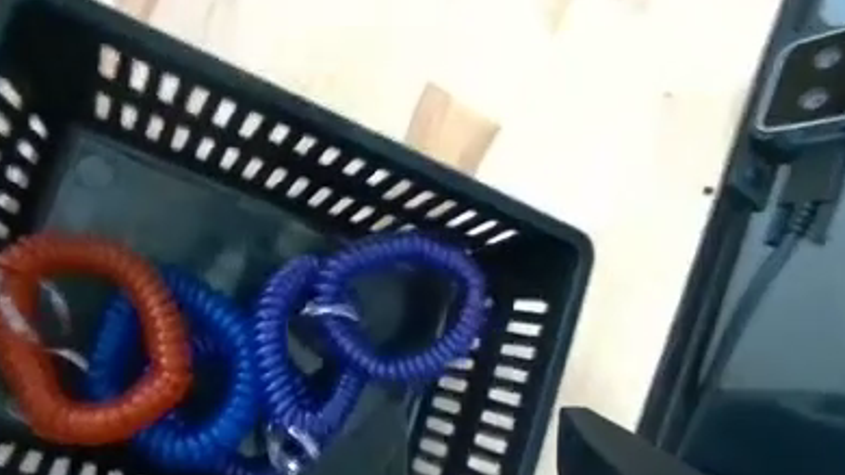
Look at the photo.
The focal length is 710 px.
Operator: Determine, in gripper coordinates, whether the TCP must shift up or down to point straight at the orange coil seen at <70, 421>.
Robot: It's down in the gripper's frame.
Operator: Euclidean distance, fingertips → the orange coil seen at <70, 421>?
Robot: It measures 11 cm.
